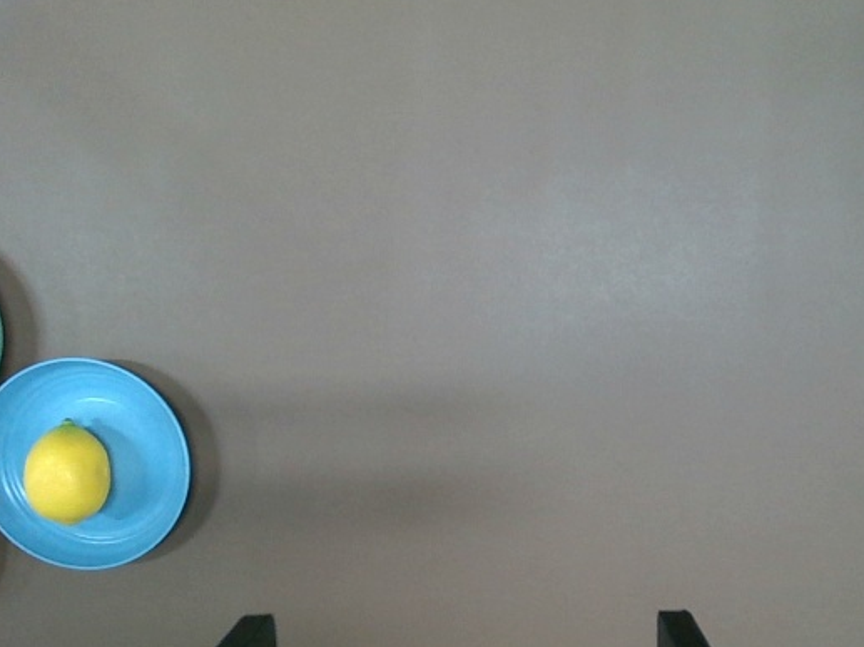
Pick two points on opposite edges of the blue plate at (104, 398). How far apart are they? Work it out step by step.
Physical size ≈ 19.8 cm
Edge pixels: (81, 358), (81, 569)
Apparent size = 569 - 358 = 211 px
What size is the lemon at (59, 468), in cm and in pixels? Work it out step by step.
Physical size ≈ 7.6 cm
Edge pixels: (35, 444), (99, 508)
Apparent size = √((99 - 35)² + (508 - 444)²) = 91 px
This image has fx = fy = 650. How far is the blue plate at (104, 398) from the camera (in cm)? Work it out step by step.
Distance = focal length × physical size / apparent size = 650 × 19.8 / 211 = 61.0 cm
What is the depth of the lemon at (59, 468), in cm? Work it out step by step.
Distance = focal length × physical size / apparent size = 650 × 7.6 / 91 = 54.3 cm
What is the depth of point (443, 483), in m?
0.619
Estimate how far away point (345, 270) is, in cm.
59.6
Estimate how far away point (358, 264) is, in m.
0.595
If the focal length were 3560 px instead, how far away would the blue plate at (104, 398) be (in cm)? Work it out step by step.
Distance = focal length × physical size / apparent size = 3560 × 19.8 / 211 = 334.1 cm
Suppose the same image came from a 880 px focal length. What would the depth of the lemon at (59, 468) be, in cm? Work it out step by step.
Distance = focal length × physical size / apparent size = 880 × 7.6 / 91 = 73.5 cm
